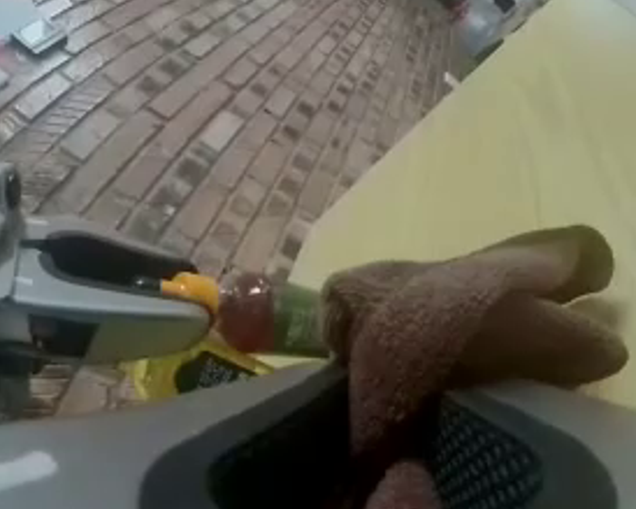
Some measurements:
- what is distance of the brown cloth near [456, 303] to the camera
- 3.3 in
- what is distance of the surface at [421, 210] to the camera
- 12.3 in
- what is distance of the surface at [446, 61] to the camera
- 56.1 in
